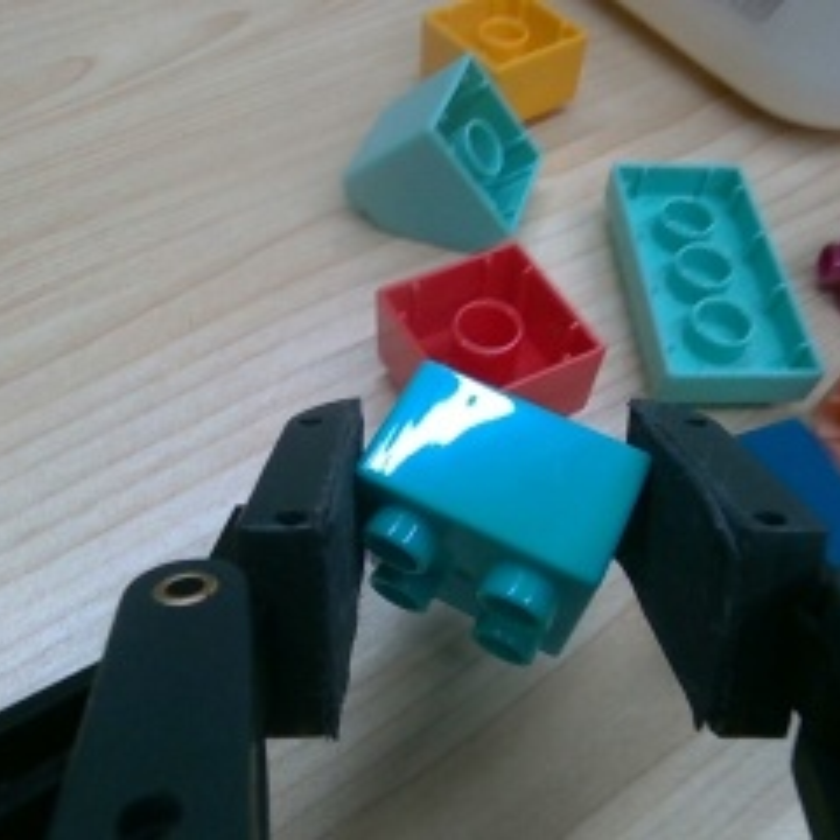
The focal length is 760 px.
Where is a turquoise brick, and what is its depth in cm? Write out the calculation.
Pixel: (502, 502)
Edges: (369, 453), (604, 570)
Size in pixels = sqrt((604 - 369)**2 + (570 - 453)**2) = 263 px
Actual size ~ 2.8 cm
Distance from the camera = focal length * actual size / size in pixels = 760 * 2.8 / 263 = 8.1 cm
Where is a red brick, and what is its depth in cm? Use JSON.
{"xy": [484, 327], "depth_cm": 14.7}
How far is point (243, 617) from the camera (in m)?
0.064
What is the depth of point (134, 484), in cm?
14.5
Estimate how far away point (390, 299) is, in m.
0.145
